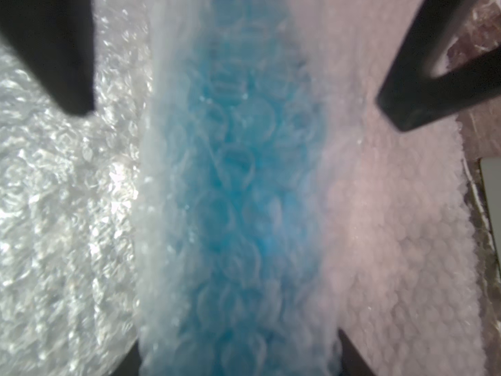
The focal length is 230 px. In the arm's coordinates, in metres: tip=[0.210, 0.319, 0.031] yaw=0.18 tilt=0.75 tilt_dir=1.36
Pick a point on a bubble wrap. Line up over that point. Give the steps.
Bubble wrap: pixel (27, 193)
Going straight down, the gripper lands at: (225, 294)
Offset right in the image: about -0.089 m
Offset up in the image: about 0.044 m
Image right, in the arm's axes = (cos(yaw), sin(yaw)) = (cos(0.18), sin(0.18)) = (0.984, 0.179)
Image up, in the arm's axes = (-sin(yaw), cos(yaw)) = (-0.179, 0.984)
Move = offset right * image right + offset up * image up = -0.089 * (0.984, 0.179) + 0.044 * (-0.179, 0.984) = (-0.095, 0.027) m
Target = tip + move = (0.210, 0.319) + (-0.095, 0.027) = (0.115, 0.346) m
Distance to move = sqrt((-0.095)^2 + 0.027^2) = 0.099 m
Lined up before the move (within 0.02 m)? 0.099 >= 0.02, so no
